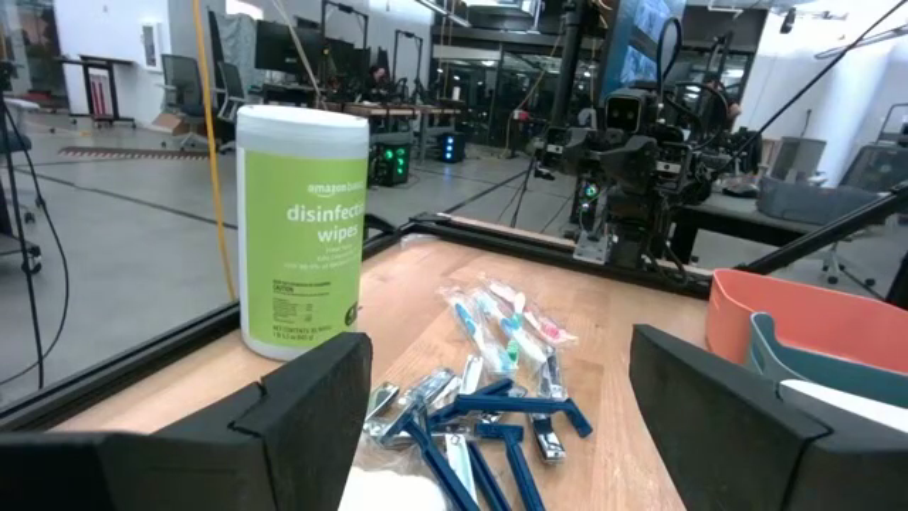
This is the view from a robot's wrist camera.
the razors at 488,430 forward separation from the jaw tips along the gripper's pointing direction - 18.0 centimeters
